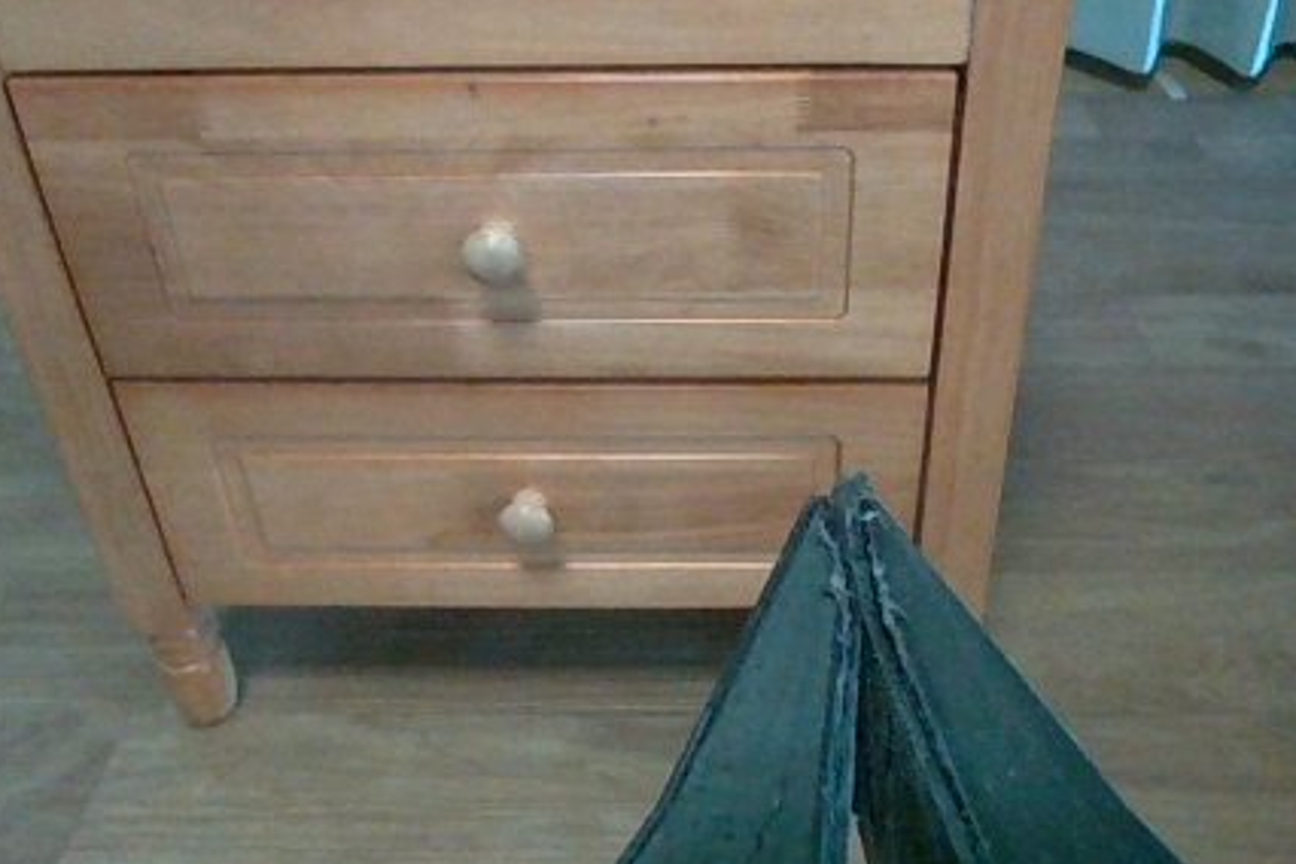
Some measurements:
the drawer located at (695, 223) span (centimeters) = 37
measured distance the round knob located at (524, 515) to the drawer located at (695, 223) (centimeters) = 17
